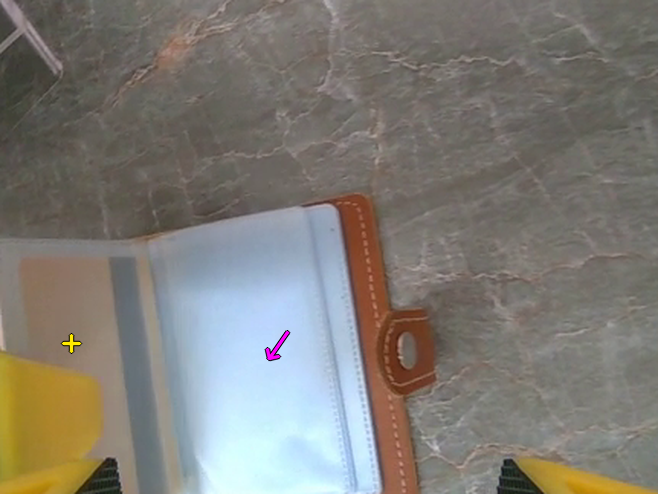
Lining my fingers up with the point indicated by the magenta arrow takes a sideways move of 1.2 centimetres left.
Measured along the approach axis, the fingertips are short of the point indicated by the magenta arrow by 9.5 centimetres.
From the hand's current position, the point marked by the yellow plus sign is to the left.
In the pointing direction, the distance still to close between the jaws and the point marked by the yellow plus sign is 7.9 centimetres.
